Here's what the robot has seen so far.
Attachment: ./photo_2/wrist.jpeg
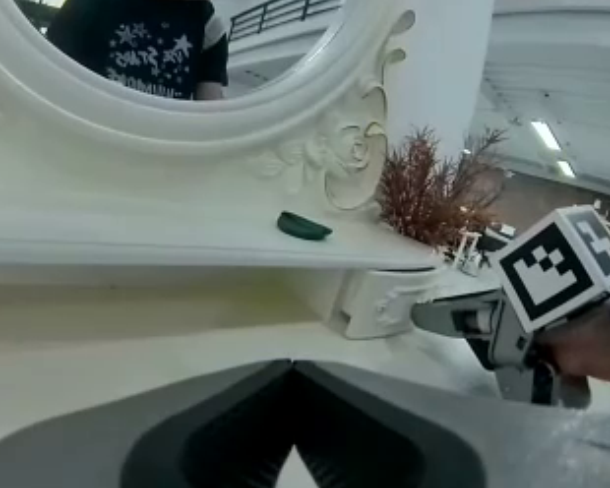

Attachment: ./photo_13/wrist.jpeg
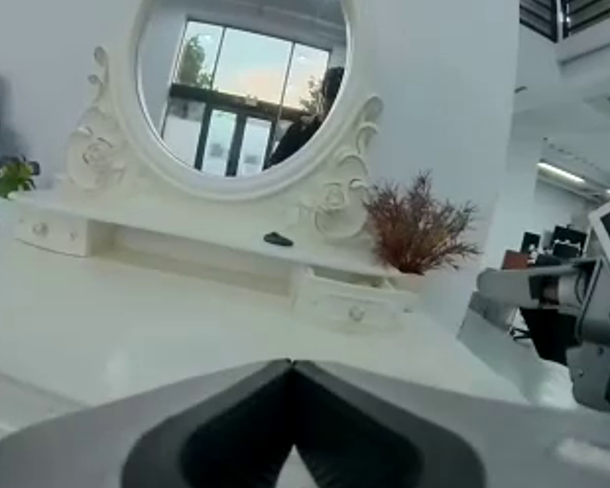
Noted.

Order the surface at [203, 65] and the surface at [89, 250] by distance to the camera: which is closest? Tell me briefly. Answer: The surface at [89, 250], I think.
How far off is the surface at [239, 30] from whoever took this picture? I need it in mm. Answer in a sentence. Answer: I'd estimate 528 mm.
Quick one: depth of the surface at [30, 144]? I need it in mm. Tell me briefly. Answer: Around 543 mm.
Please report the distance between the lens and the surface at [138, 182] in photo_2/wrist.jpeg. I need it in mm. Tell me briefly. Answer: Depth: 239 mm.
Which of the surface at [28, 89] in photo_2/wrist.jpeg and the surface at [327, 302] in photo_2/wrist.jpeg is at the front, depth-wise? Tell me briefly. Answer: Should be the surface at [28, 89] in photo_2/wrist.jpeg.
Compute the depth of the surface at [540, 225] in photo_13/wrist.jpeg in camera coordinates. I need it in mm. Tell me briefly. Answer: Roughly 3213 mm.
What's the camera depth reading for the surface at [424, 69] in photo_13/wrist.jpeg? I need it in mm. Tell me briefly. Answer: Looks like 586 mm.
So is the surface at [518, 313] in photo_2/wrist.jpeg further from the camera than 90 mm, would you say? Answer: Yes.
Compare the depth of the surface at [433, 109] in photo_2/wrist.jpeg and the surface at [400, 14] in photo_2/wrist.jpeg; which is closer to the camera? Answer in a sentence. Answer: That's the surface at [400, 14] in photo_2/wrist.jpeg.
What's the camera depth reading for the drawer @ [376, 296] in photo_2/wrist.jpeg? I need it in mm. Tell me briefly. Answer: Estimated at 313 mm.
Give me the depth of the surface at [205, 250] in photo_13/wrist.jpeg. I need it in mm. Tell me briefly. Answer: 584 mm from the camera.
